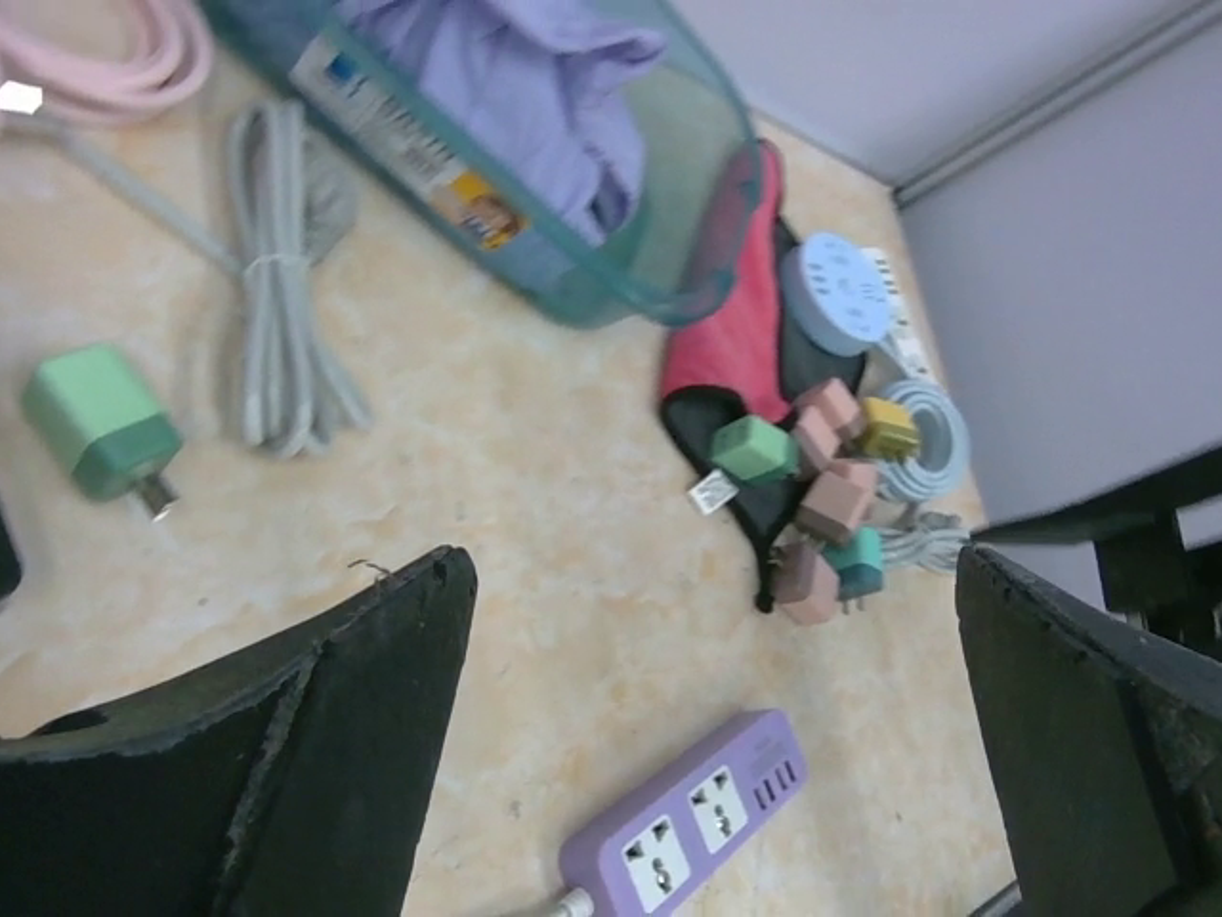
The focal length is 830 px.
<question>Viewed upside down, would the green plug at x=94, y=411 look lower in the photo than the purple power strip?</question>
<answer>yes</answer>
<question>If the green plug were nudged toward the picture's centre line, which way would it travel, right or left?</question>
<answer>right</answer>
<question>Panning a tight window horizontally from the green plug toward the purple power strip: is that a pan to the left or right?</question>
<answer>right</answer>
